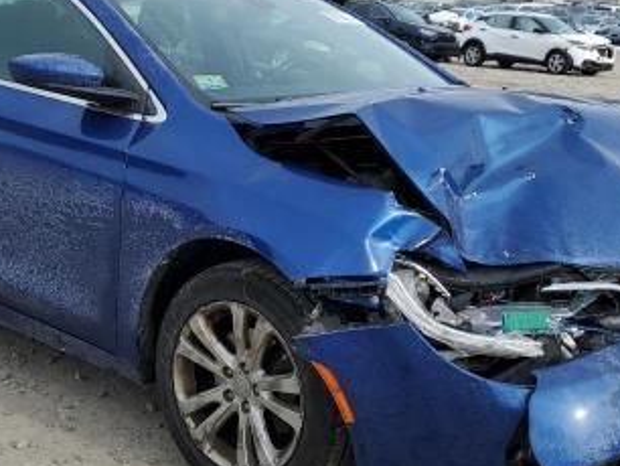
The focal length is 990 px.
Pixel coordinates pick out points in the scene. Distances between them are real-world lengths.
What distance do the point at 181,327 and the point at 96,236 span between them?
0.46 meters

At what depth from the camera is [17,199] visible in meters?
3.43

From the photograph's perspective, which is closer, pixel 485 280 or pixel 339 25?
pixel 485 280

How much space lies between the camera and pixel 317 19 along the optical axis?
409cm

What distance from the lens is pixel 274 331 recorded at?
277 cm

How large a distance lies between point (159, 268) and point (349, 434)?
0.80 metres

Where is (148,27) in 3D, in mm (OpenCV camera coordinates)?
(-557, -711, 3370)

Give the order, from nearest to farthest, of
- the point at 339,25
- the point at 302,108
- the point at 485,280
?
the point at 485,280
the point at 302,108
the point at 339,25

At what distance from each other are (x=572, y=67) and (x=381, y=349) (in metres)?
24.2

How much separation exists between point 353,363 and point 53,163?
4.45ft

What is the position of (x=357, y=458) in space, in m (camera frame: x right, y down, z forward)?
(0.12, 0.60, 2.65)

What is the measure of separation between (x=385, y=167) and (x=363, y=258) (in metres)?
0.45

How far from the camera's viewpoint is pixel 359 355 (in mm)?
2554

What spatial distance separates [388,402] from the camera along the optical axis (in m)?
2.54

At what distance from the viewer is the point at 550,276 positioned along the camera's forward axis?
270 cm

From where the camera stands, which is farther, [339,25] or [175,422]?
[339,25]

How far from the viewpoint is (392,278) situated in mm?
2558

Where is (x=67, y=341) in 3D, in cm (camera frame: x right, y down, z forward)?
(-84, 38, 337)

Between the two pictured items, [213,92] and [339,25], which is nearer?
[213,92]

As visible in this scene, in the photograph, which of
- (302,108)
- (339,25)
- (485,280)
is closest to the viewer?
(485,280)

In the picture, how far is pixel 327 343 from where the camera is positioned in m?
2.59

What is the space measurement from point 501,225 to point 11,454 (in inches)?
69.2

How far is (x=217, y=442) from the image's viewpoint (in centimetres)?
302
